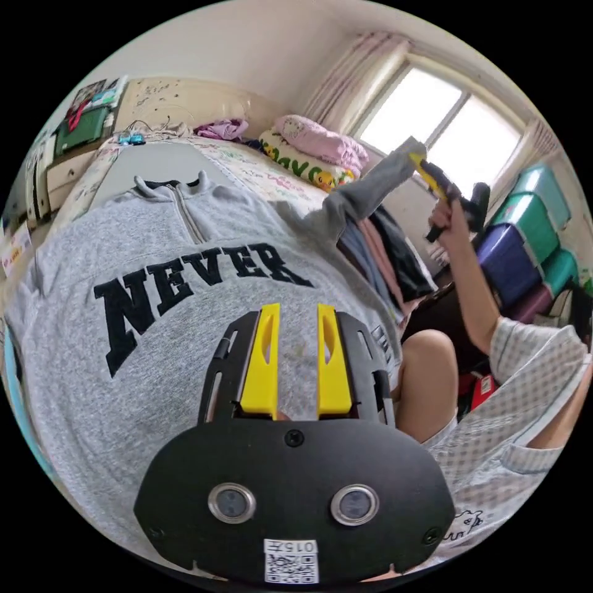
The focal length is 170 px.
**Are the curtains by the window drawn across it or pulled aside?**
Pulled aside

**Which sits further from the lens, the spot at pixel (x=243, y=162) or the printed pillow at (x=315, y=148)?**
The printed pillow at (x=315, y=148).

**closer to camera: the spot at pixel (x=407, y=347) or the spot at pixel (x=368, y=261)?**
The spot at pixel (x=407, y=347).

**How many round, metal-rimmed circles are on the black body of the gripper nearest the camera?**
There are two metal-rimmed circles.

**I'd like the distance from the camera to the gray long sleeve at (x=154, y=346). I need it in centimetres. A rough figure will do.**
17 centimeters.

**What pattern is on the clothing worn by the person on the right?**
It has a checked pattern.

